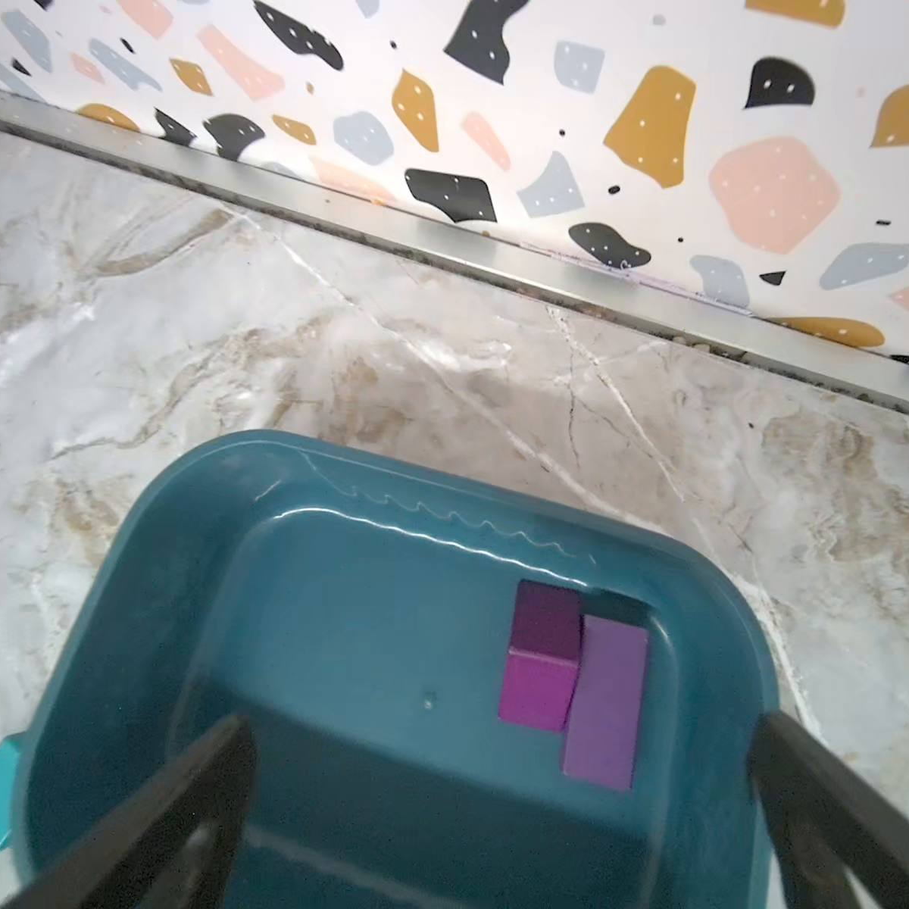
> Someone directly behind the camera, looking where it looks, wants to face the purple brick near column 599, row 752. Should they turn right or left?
Right
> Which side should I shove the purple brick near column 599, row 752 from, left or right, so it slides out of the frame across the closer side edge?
Left
